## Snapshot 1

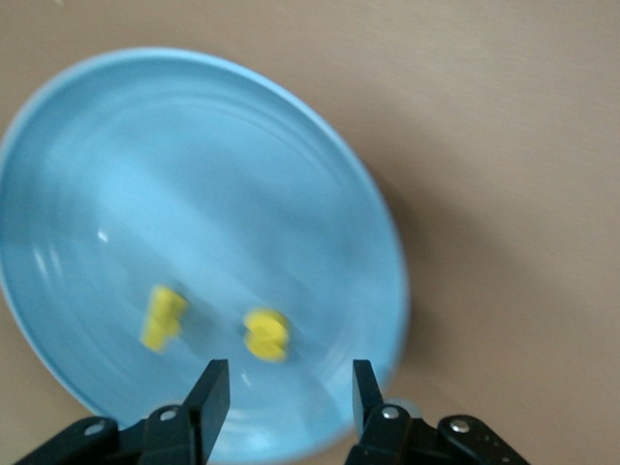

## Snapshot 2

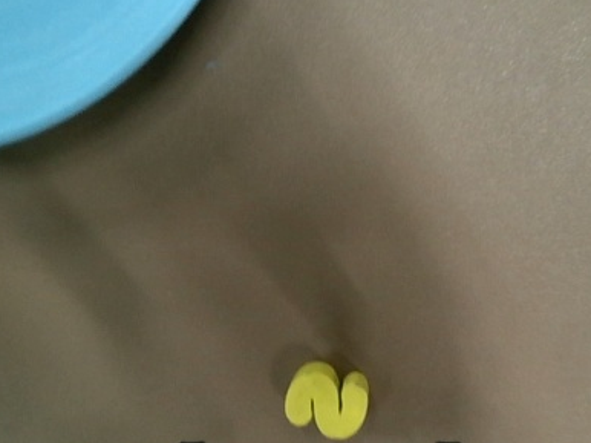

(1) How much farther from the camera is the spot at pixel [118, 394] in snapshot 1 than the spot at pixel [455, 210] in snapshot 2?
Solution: 36 millimeters
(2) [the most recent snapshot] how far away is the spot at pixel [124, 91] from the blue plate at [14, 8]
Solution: Roughly 34 millimeters
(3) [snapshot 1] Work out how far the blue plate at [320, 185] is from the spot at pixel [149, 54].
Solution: Roughly 84 millimeters
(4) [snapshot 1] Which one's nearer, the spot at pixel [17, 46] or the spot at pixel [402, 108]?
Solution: The spot at pixel [402, 108]
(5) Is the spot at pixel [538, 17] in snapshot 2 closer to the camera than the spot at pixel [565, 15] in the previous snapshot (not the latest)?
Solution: No
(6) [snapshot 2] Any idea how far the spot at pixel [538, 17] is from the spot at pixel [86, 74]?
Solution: Roughly 117 millimeters
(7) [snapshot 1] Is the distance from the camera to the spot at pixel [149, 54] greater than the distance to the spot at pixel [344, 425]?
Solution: No
